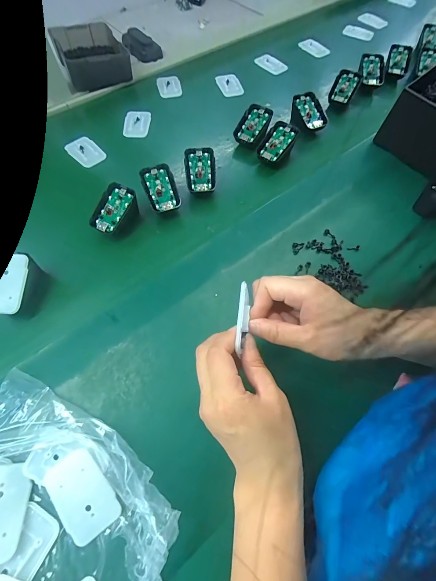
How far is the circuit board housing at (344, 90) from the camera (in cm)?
51.4
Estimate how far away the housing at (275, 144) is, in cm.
44.3
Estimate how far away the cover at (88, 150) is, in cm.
45.7
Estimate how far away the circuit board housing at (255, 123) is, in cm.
46.0
